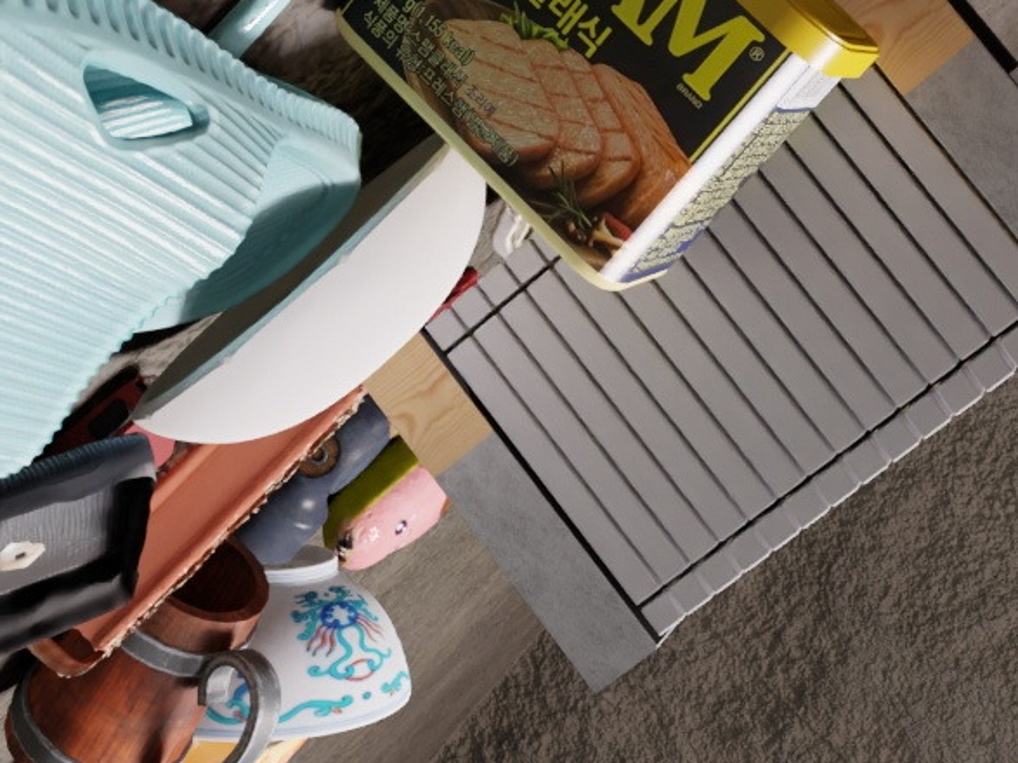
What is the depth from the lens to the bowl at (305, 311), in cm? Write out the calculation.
Edge pixels: (182, 442), (483, 178)
Actual size parallel to the image plane ≈ 13.8 cm
Size in the image = √((483 − 182)² + (442 − 178)²) = 400 px
Focal length ≈ 1590 px
Depth = focal length × actual size ÷ size in the image = 1590 × 13.8 ÷ 400 = 54.9 cm
